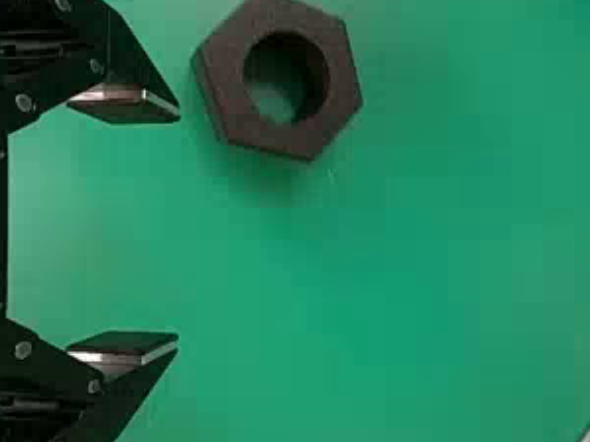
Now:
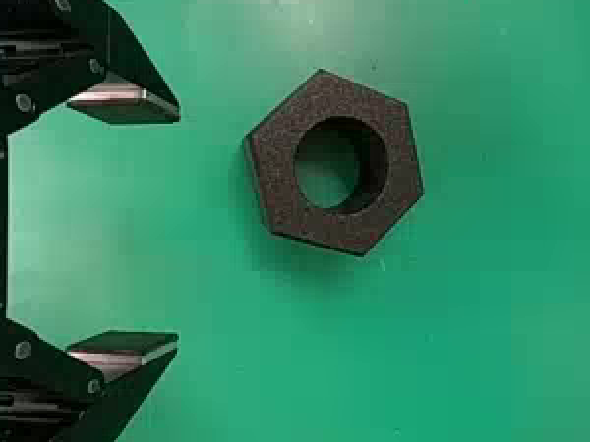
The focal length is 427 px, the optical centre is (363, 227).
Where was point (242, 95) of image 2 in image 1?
[187, 13]
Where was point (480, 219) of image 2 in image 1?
[416, 132]
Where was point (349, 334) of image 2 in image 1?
[303, 239]
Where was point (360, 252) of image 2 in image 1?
[308, 157]
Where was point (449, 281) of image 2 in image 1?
[390, 189]
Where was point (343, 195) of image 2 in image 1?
[290, 111]
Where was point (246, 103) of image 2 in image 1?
[191, 21]
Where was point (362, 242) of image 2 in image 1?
[310, 147]
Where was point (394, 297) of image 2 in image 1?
[342, 204]
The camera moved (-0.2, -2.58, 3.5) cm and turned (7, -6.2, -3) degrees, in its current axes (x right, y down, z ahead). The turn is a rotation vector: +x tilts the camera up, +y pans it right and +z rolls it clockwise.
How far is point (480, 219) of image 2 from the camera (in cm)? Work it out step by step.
Same point in image 1: (416, 132)
Lens distortion: small
Corrected for the turn = (416, 132) rotated by (-7, 6.2, 3) degrees = (466, 188)
Shift in y = 188 - 219 = -31 px
Pixels from centre = 188 - 227 = -39 px
Depth = (focal length * move down - pixels from centre * move ahead) / shift = (427 * (-2.58) - (-39) * 3.5) / (-31) = (-1101.66 - (-136.5)) / (-31) = -965.16 / (-31) = 31.1 cm
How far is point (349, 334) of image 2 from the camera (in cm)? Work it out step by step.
Same point in image 1: (303, 239)
Lens distortion: small
Corrected for the turn = (303, 239) rotated by (-7, 6.2, 3) degrees = (347, 289)
Shift in y = 289 - 334 = -45 px
Pixels from centre = 289 - 227 = 62 px
Depth = (focal length * move down - pixels from centre * move ahead) / shift = (427 * (-2.58) - 62 * 3.5) / (-45) = (-1101.66 - 217) / (-45) = -1318.66 / (-45) = 29.3 cm
